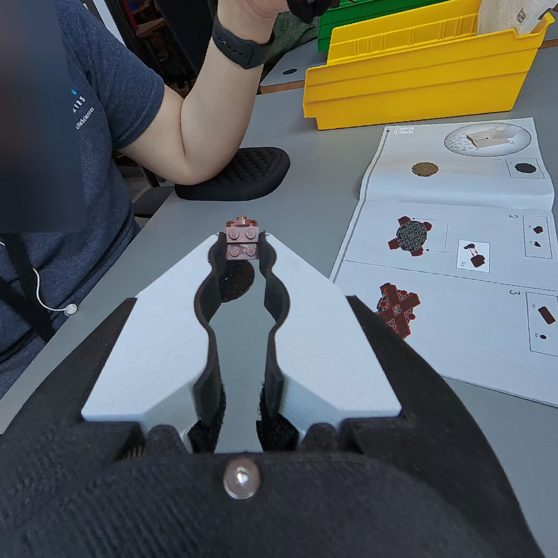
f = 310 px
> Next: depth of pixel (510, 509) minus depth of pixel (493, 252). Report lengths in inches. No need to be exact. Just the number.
-10
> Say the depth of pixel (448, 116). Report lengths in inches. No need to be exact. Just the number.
19
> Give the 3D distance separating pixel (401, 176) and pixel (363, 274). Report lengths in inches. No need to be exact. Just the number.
6
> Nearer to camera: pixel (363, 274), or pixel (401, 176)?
pixel (363, 274)
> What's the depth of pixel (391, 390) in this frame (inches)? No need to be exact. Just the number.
3
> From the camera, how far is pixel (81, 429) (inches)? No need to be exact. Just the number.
2
